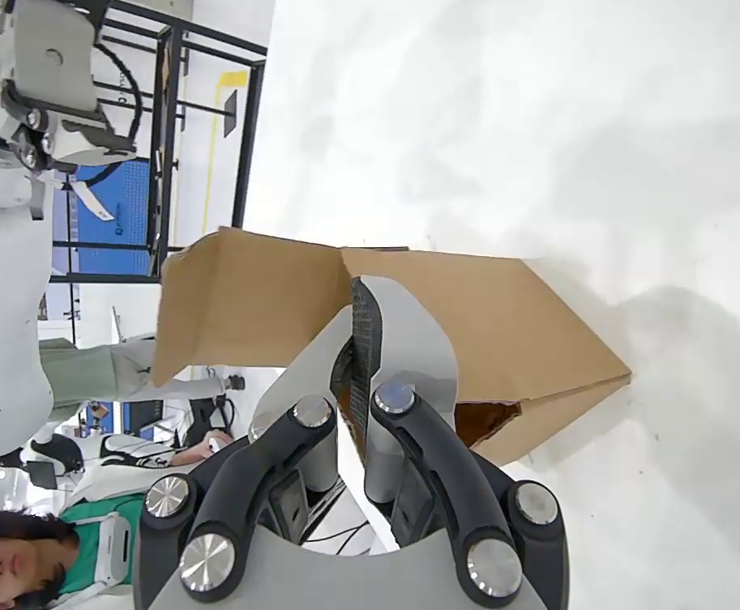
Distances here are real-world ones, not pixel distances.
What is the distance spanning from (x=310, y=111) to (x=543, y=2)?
0.271 m

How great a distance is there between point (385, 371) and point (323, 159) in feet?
1.130

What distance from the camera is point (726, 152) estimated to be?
5.51 inches

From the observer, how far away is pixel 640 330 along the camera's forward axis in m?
0.168

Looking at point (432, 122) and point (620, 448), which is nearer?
point (620, 448)

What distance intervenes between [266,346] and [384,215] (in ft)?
0.619

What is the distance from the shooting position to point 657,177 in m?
0.160

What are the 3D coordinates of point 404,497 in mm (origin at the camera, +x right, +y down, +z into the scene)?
(6, 43, 85)

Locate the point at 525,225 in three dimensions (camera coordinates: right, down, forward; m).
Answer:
(0.081, -0.042, 0.214)

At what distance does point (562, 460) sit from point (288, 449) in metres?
0.173

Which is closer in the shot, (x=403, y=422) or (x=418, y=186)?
(x=403, y=422)

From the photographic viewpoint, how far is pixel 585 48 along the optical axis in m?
0.180

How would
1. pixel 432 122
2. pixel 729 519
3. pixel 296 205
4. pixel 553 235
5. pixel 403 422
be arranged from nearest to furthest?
pixel 403 422, pixel 729 519, pixel 553 235, pixel 432 122, pixel 296 205

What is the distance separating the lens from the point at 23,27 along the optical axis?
175mm

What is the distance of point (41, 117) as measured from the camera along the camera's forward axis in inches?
7.12

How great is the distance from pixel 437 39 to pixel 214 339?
247mm

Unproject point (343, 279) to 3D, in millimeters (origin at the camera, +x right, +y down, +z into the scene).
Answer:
(-14, -8, 149)

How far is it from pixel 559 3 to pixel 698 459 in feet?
0.723

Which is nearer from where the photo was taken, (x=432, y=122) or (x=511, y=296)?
(x=511, y=296)

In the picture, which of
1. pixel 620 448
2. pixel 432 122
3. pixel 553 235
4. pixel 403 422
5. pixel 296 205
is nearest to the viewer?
pixel 403 422

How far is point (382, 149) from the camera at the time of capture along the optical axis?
0.316 meters

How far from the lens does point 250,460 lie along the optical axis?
0.075 metres

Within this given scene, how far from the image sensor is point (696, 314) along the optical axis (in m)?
0.151
